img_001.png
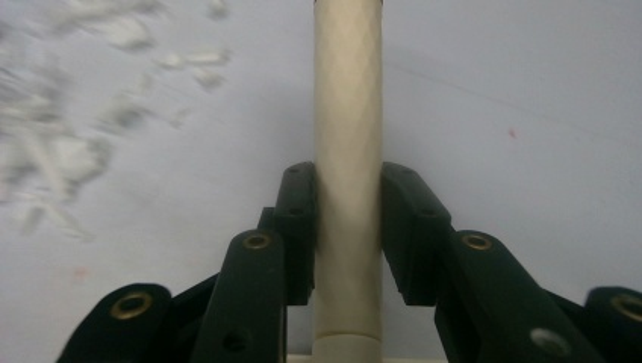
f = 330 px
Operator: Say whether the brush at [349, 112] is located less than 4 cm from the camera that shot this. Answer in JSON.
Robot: {"result": false}
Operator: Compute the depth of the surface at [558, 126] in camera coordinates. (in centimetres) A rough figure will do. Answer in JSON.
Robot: {"result_cm": 16}
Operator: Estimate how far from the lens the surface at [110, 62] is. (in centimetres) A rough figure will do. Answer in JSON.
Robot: {"result_cm": 19}
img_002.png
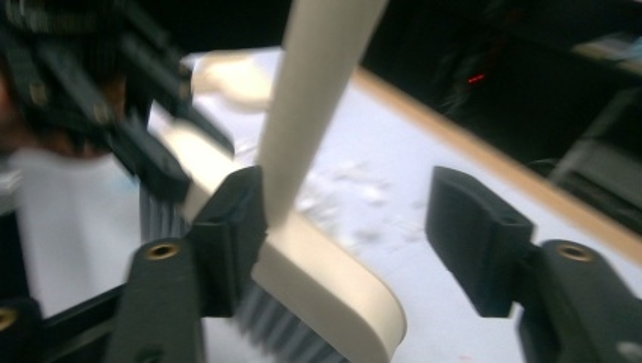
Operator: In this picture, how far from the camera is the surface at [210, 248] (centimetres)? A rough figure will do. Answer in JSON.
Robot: {"result_cm": 7}
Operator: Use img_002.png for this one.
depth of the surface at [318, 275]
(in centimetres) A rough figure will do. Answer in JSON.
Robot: {"result_cm": 13}
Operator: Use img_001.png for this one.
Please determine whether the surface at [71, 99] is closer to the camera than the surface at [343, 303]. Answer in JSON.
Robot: {"result": false}
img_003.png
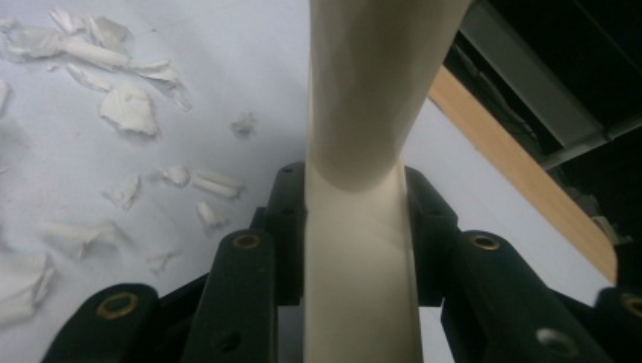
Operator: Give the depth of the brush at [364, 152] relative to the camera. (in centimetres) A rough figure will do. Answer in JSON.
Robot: {"result_cm": 9}
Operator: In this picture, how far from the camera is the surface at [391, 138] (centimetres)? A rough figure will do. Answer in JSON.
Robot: {"result_cm": 9}
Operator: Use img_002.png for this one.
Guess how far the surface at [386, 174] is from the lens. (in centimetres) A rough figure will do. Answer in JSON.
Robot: {"result_cm": 40}
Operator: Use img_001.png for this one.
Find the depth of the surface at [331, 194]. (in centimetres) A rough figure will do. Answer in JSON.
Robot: {"result_cm": 9}
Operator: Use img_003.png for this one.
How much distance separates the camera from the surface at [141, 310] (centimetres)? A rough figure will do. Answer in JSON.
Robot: {"result_cm": 6}
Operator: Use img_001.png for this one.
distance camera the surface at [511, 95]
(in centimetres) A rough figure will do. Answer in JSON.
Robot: {"result_cm": 17}
